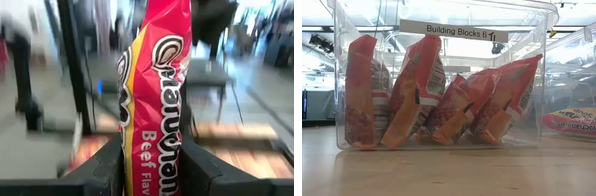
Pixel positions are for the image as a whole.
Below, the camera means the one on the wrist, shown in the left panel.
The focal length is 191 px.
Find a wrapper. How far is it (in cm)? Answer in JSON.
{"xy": [156, 111], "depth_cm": 8.2}
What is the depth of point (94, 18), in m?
4.047
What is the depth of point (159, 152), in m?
0.083
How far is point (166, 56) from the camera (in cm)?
8.4
